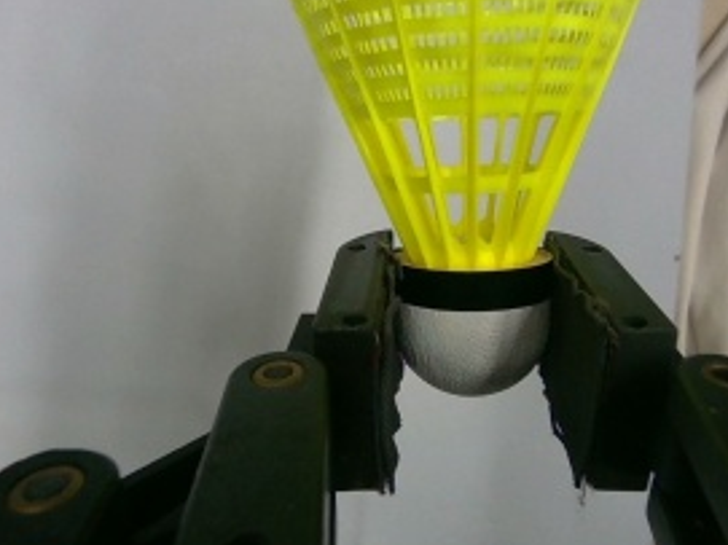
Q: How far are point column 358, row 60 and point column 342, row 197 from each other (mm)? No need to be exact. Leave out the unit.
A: 183
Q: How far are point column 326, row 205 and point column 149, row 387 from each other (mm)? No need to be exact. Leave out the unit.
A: 104
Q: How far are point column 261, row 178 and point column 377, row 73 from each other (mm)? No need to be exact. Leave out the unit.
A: 188
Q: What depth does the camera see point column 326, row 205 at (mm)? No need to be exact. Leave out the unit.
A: 251
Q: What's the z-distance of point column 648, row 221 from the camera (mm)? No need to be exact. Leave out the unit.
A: 255
